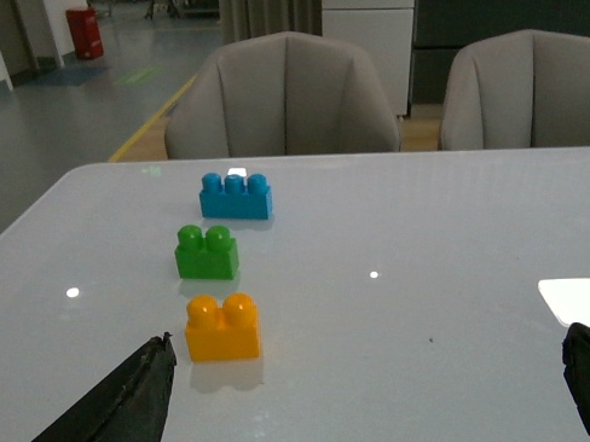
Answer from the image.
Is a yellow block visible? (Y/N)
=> Y
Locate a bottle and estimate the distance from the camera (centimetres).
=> I don't see any bottle in this image.
